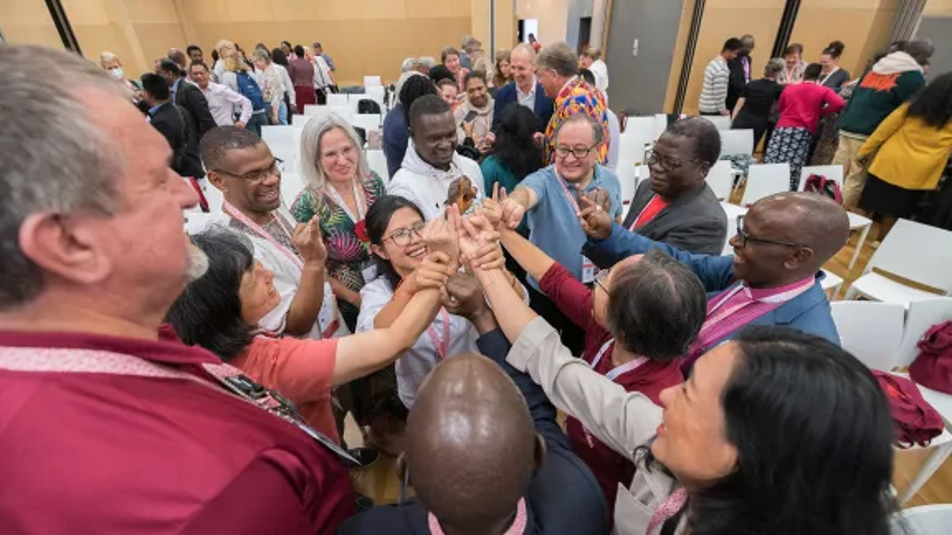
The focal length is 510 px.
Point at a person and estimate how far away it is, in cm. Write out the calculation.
Pixel: (622, 332)
Edges: (612, 507), (615, 266)
Size in the image = √((615 − 612)² + (507 − 266)²) = 241 px
True size ≈ 46.8 cm
Distance from the camera = focal length × true size / size in the image = 510 × 46.8 / 241 = 99.0 cm
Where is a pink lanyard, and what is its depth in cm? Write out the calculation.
Pixel: (265, 233)
Edges: (225, 202), (303, 263)
Size in the image = √((303 − 225)² + (263 − 202)²) = 99 px
True size ≈ 26.5 cm
Distance from the camera = focal length × true size / size in the image = 510 × 26.5 / 99 = 136.5 cm
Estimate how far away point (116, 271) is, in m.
0.582
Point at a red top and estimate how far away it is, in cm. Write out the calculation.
Pixel: (632, 382)
Edges: (556, 263), (628, 484)
Size in the image = √((628 − 556)² + (484 − 263)²) = 232 px
True size ≈ 48.5 cm
Distance from the camera = focal length × true size / size in the image = 510 × 48.5 / 232 = 106.6 cm
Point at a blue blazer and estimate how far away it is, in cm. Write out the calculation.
Pixel: (721, 281)
Edges: (589, 241), (833, 324)
Size in the image = √((833 − 589)² + (324 − 241)²) = 258 px
True size ≈ 68.3 cm
Distance from the camera = focal length × true size / size in the image = 510 × 68.3 / 258 = 135.0 cm
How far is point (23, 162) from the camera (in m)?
0.518
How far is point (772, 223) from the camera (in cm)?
113.8
